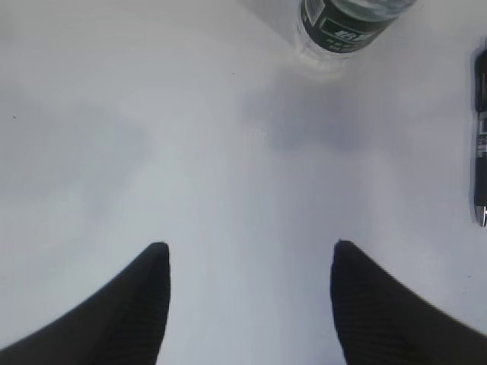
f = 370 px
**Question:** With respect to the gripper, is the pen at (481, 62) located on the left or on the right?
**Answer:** Right.

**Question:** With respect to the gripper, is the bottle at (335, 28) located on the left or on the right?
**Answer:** Right.

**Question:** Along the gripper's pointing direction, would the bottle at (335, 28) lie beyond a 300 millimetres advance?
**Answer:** No.

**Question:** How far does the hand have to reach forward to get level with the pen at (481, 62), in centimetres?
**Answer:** 19 centimetres.

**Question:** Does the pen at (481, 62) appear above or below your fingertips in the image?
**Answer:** Above.

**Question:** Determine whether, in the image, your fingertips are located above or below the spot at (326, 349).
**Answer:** Above.

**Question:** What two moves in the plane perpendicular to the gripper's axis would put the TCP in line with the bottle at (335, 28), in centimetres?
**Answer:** Right by 5 centimetres, then up by 7 centimetres.

